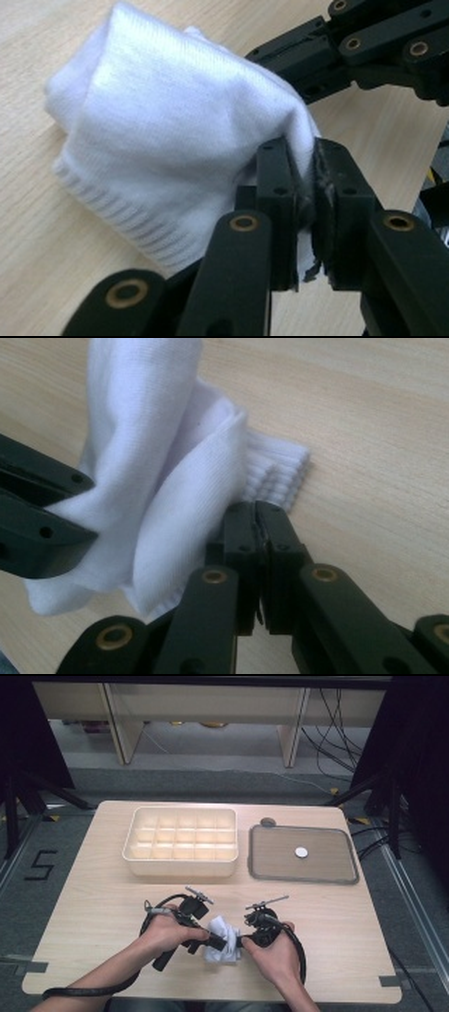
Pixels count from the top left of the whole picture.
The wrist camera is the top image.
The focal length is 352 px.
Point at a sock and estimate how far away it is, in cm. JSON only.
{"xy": [172, 135], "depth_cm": 8.0}
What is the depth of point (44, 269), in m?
0.11
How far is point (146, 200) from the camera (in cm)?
8.7
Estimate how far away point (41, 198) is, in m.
0.11
